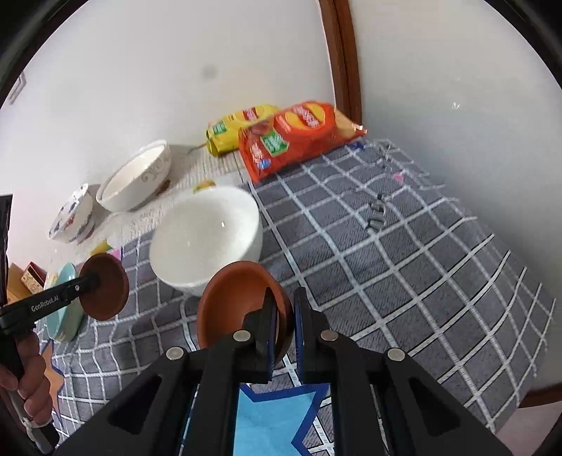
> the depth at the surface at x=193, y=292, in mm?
Somewhere near 172 mm.
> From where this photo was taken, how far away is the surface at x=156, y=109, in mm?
It's roughly 367 mm from the lens.
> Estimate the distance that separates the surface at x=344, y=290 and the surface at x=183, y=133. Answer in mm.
Straight line: 496 mm.
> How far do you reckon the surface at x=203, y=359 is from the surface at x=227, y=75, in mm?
I'd say 531 mm.
